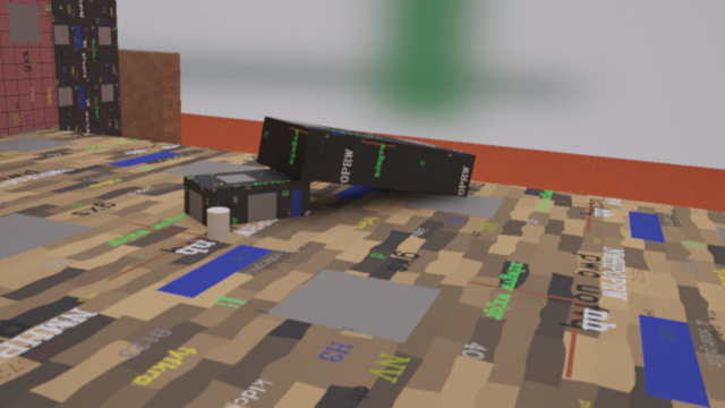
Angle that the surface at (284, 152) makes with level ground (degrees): 80
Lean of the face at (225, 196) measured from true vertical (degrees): 0
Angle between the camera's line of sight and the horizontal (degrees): 14
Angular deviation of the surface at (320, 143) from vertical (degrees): 0
